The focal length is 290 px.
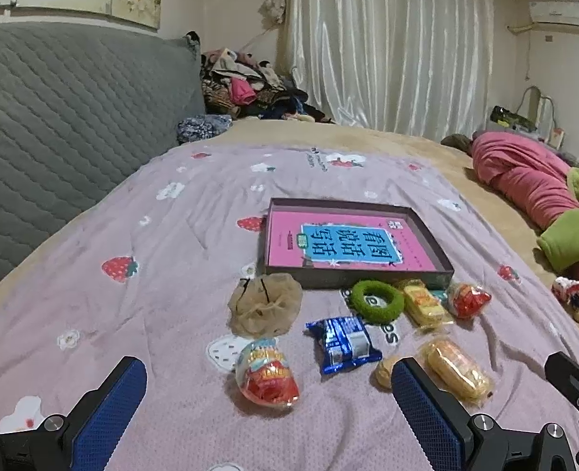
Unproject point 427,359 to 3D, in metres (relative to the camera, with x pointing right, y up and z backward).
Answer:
(0.158, -0.133, -0.283)

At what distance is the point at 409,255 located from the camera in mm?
493

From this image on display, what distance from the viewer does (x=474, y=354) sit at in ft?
0.973

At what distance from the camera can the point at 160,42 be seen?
117.2cm

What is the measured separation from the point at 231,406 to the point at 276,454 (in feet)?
0.211

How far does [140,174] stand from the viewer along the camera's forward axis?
2.456ft

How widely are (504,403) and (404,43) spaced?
9.760 feet

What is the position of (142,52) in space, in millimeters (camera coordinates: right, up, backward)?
(-579, 783, -930)

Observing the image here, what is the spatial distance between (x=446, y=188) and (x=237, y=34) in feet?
7.975

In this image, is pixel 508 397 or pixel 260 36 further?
pixel 260 36

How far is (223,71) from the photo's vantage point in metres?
1.774

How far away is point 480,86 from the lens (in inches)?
94.22

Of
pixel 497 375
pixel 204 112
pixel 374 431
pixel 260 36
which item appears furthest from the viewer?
pixel 260 36

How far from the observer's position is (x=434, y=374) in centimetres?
26.9

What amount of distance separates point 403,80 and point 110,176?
8.748 ft

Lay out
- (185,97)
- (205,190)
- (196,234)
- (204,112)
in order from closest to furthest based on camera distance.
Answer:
1. (196,234)
2. (205,190)
3. (185,97)
4. (204,112)

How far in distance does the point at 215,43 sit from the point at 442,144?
210.1 centimetres

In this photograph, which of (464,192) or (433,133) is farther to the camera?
(433,133)

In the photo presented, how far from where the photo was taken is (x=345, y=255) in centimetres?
48.1

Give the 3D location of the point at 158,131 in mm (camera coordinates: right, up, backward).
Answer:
(-523, 441, -1072)

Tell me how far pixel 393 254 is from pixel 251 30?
2.669 meters

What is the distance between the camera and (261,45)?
2.311 m

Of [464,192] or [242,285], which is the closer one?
[242,285]
